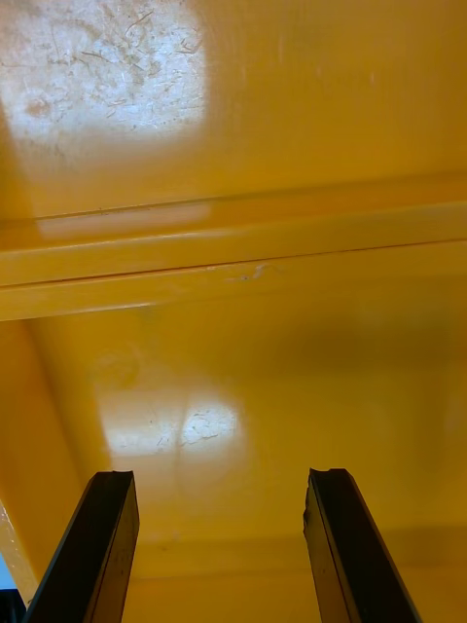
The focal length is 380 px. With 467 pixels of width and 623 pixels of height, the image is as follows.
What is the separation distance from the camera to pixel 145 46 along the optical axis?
0.612ft

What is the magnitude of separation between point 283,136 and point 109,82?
9.3 cm

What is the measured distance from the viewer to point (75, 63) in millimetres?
190

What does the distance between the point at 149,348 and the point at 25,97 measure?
0.155 m

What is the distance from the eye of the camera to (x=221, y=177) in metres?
0.207

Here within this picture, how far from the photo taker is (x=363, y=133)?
0.198m

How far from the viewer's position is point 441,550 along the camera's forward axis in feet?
1.002

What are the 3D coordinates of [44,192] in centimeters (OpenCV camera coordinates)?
(-10.1, -6.1, 21.3)

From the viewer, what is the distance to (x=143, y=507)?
0.978 ft

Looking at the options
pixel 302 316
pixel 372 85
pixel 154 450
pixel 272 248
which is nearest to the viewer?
pixel 272 248

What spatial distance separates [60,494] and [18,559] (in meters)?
0.043

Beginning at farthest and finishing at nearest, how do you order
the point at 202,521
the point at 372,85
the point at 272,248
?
the point at 202,521
the point at 372,85
the point at 272,248

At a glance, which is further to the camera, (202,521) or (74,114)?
(202,521)

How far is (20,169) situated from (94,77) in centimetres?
6.4

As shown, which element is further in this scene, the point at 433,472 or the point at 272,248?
the point at 433,472

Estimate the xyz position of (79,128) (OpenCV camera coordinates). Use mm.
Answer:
(-77, -92, 201)

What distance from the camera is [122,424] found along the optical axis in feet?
0.884

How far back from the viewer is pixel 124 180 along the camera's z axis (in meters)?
0.209

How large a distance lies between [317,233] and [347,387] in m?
0.138

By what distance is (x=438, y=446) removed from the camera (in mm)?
268

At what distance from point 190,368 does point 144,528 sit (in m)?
0.156

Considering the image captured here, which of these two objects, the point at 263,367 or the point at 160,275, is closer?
the point at 160,275

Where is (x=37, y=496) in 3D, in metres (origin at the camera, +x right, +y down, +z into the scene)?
(-0.120, 0.125, 0.242)
